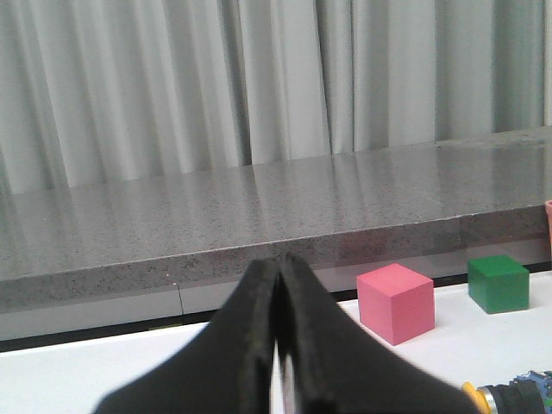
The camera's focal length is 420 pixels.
If the gripper fingers can only open to 4 cm, is the pink cube at (395, 295) too wide to fit between them? Yes or no?
yes
To bring the green cube at (497, 279) to the pink cube at (395, 295), is the motion to the right or to the left in the image?
left
